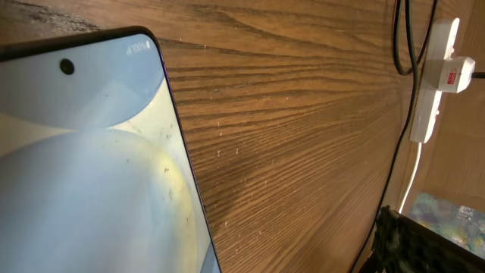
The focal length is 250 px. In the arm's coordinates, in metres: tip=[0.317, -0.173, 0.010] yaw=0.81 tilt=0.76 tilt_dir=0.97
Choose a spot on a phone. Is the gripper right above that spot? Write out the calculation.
Phone: pixel (101, 209)
Spot straight below the gripper: (195, 190)
Offset right in the image ~ -0.041 m
Offset up in the image ~ 0.012 m, after correcting for the viewing angle (in raw pixels, the point is below the landing spot)
Image right, in the arm's axes = (cos(yaw), sin(yaw)) = (cos(0.81), sin(0.81)) = (0.689, 0.724)
Image up, in the arm's axes = (-sin(yaw), cos(yaw)) = (-0.724, 0.689)
Move = offset right * image right + offset up * image up = -0.041 * (0.689, 0.724) + 0.012 * (-0.724, 0.689) = (-0.037, -0.021) m
Goal = tip + move = (0.317, -0.173) + (-0.037, -0.021) = (0.280, -0.194) m
Distance to move = sqrt((-0.037)**2 + (-0.021)**2) = 0.043 m
Lined up (within 0.02 m)? 0.043 >= 0.02, so no
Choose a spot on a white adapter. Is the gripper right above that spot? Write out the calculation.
White adapter: pixel (447, 71)
Spot straight below the gripper: (195, 190)
Offset right in the image ~ 0.432 m
Offset up in the image ~ 0.035 m
Image right, in the arm's axes = (cos(yaw), sin(yaw)) = (cos(0.81), sin(0.81)) = (0.689, 0.724)
Image up, in the arm's axes = (-sin(yaw), cos(yaw)) = (-0.724, 0.689)
Move = offset right * image right + offset up * image up = 0.432 * (0.689, 0.724) + 0.035 * (-0.724, 0.689) = (0.272, 0.337) m
Goal = tip + move = (0.317, -0.173) + (0.272, 0.337) = (0.589, 0.164) m
Distance to move = sqrt(0.272**2 + 0.337**2) = 0.433 m
Lined up (within 0.02 m)? 0.433 >= 0.02, so no
